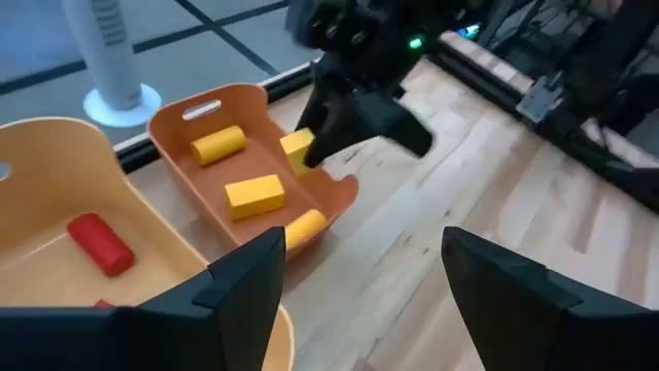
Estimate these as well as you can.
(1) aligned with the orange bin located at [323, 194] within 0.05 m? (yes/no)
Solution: No
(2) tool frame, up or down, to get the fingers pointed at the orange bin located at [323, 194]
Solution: down
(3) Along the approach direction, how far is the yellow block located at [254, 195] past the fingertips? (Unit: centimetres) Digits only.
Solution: 24.4
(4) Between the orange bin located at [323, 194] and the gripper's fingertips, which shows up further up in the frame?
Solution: The orange bin located at [323, 194]
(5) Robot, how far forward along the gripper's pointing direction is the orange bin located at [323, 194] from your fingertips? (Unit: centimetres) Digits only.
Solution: 27.7
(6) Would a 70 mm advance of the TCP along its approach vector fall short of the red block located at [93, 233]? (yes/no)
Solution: Yes
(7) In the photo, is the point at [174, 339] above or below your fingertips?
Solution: Below
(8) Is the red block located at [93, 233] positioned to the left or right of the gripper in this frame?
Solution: left
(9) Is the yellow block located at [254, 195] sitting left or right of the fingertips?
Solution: left
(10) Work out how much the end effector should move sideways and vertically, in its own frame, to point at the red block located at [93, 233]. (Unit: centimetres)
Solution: left by 22.8; down by 8.5
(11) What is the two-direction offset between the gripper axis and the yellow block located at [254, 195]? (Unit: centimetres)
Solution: left by 9.6; down by 7.6
